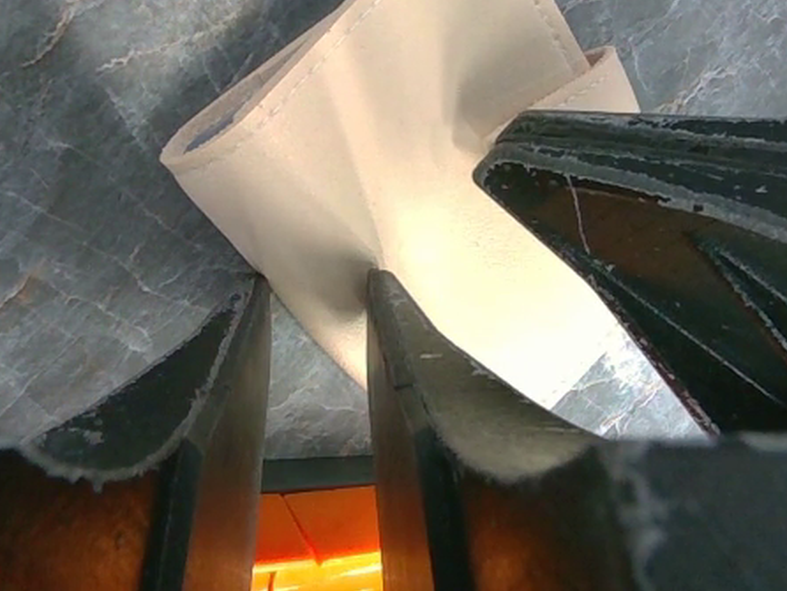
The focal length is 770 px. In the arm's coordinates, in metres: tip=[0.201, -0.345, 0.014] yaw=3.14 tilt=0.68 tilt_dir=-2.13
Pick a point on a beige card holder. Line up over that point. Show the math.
Beige card holder: pixel (325, 161)
Where the gripper would land: (314, 290)
Offset right in the image ≈ -0.002 m
Offset up in the image ≈ 0.030 m
Image right, in the arm's axes = (cos(yaw), sin(yaw)) = (cos(3.14), sin(3.14)) = (-1.000, 0.002)
Image up, in the arm's axes = (-sin(yaw), cos(yaw)) = (-0.002, -1.000)
Move = offset right × image right + offset up × image up = -0.002 × (-1.000, 0.002) + 0.030 × (-0.002, -1.000) = (0.002, -0.030) m
Target = tip + move = (0.201, -0.345) + (0.002, -0.030) = (0.203, -0.375) m
Length of the move = √(0.002² + (-0.030)²) = 0.030 m
Lined up already (within 0.02 m)? 0.030 ≥ 0.02, so no
